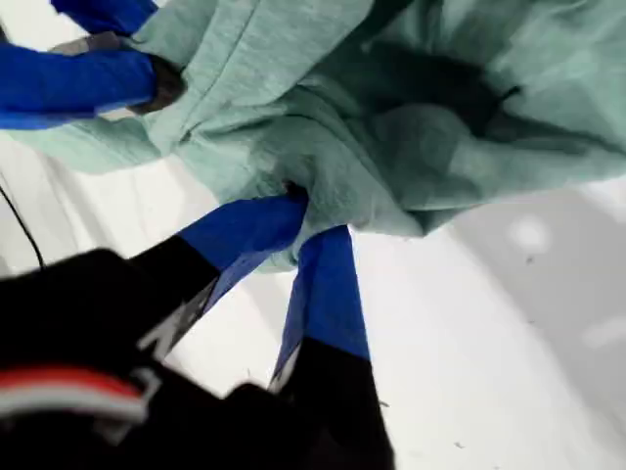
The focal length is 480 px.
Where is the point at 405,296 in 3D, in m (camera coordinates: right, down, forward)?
(0.050, 0.032, 0.252)

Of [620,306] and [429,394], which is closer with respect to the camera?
[620,306]

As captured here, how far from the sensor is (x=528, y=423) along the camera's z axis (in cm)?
23.4

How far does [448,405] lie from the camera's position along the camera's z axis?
26.0cm

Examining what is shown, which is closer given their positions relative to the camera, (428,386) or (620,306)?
(620,306)

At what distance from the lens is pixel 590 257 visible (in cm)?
19.1

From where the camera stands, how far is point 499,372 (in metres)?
0.235

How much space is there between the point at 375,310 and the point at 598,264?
0.115m

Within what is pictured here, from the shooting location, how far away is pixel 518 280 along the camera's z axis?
212 millimetres

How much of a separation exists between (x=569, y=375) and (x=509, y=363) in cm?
2.6

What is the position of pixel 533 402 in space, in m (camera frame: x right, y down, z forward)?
(0.106, 0.079, 0.229)

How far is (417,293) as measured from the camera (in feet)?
0.808

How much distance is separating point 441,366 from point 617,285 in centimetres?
9.7

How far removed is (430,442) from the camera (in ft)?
0.910

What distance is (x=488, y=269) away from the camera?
21.8 centimetres

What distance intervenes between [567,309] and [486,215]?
0.051 metres

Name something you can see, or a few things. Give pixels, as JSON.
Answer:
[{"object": "tshirt", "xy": [391, 128]}]
